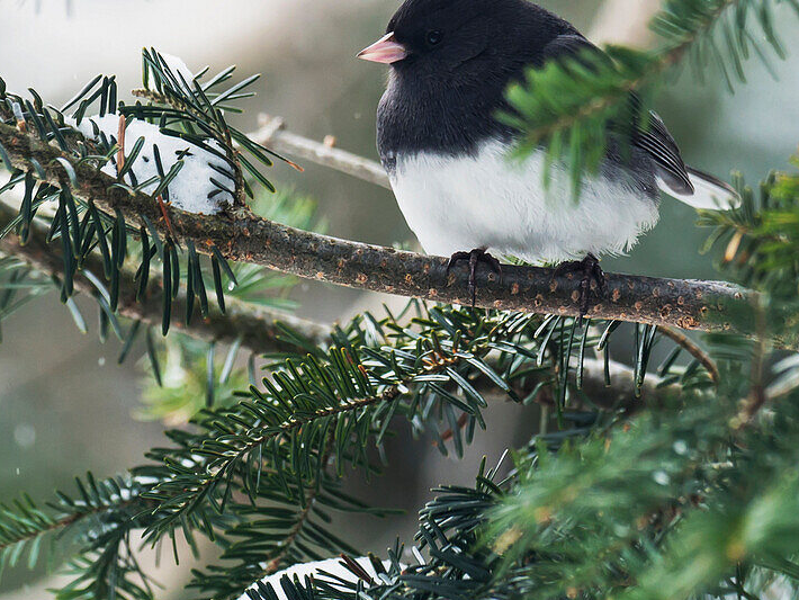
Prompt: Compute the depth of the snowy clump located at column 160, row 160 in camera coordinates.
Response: 473mm from the camera.

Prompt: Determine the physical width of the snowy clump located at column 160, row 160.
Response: Roughly 51mm.

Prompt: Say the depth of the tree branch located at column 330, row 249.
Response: 492mm.

